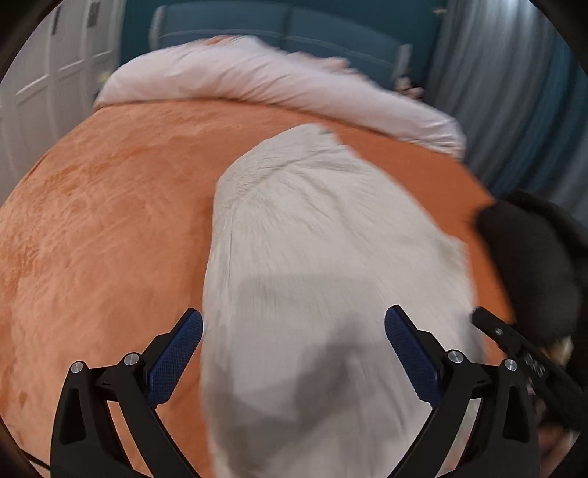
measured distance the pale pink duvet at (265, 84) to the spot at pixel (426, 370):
0.86 metres
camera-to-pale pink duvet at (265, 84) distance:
0.65 metres
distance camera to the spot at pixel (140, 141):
0.42 metres
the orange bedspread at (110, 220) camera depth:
0.26 metres
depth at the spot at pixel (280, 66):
0.63 metres
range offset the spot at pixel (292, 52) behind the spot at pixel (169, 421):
1.02 metres
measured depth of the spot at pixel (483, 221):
0.44 metres
